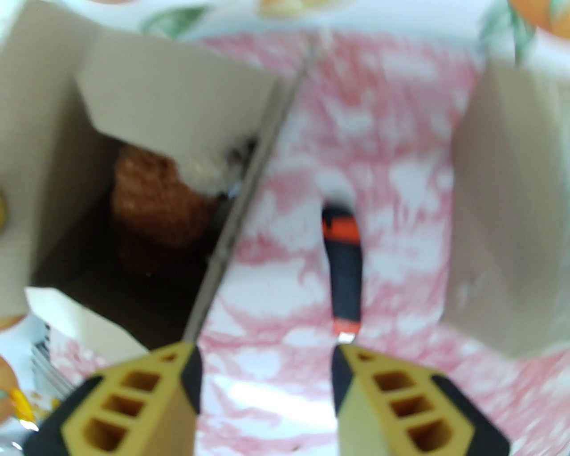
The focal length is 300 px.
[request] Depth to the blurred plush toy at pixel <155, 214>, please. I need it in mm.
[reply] 225 millimetres
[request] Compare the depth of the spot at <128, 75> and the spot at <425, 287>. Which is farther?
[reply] the spot at <425, 287>
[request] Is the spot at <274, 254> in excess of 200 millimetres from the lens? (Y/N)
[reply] Y
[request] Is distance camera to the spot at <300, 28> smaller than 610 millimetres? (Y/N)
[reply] Y
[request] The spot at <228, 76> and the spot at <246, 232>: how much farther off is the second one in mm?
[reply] 214 millimetres
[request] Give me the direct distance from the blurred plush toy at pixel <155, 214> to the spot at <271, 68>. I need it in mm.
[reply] 299 millimetres
